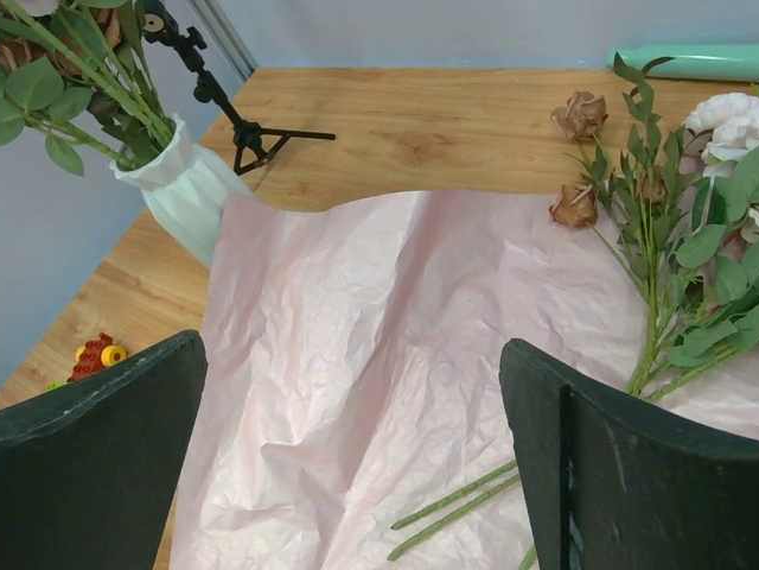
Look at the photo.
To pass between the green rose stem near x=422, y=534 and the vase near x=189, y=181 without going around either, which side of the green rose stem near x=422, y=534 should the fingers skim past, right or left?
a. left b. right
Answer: a
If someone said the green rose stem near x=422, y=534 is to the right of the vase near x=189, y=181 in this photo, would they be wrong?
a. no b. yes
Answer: a
